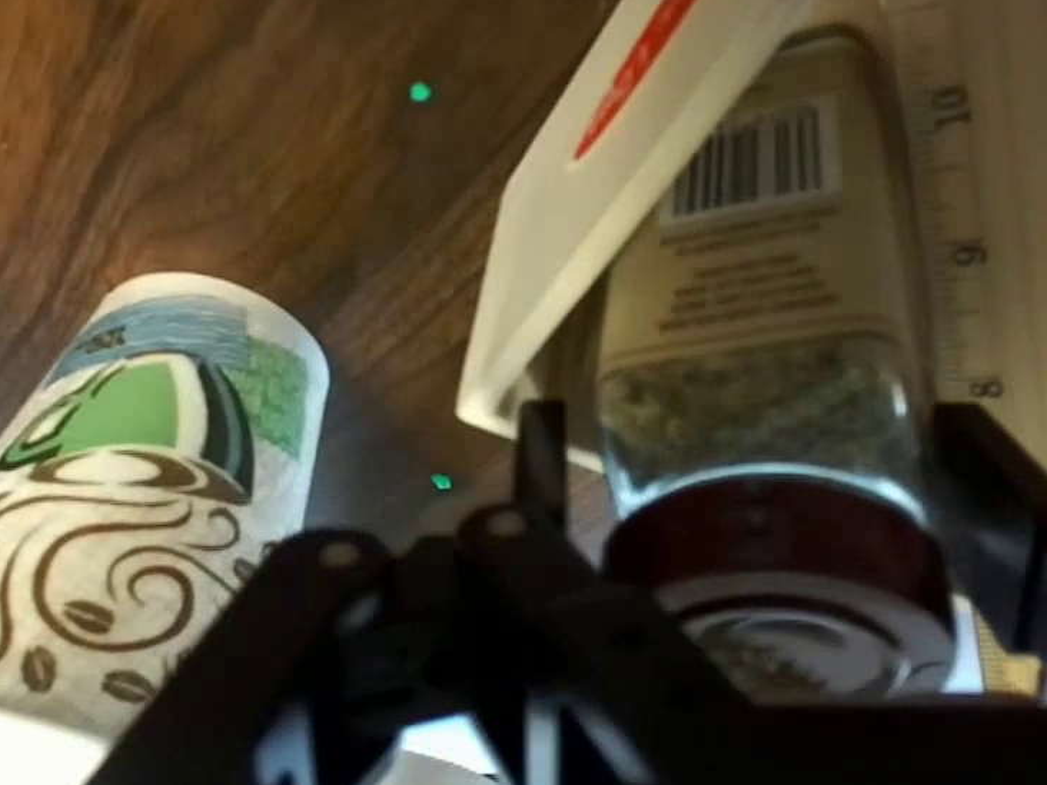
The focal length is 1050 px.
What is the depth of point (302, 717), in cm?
9.4
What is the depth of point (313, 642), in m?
0.10
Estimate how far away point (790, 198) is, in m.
0.15
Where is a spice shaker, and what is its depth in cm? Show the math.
Pixel: (757, 356)
Edges: (596, 388), (922, 355)
Apparent size = √((922 - 596)² + (388 - 355)²) = 328 px
Physical size ≈ 4.3 cm
Depth = focal length × physical size / apparent size = 1050 × 4.3 / 328 = 13.8 cm
